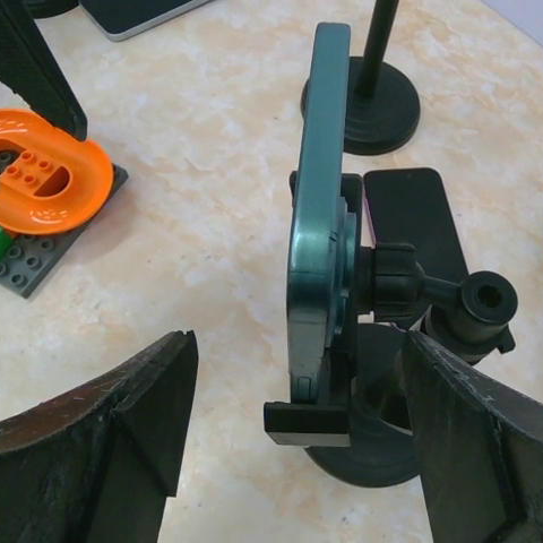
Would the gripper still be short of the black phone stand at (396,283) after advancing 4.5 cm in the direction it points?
nope
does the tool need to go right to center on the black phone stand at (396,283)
yep
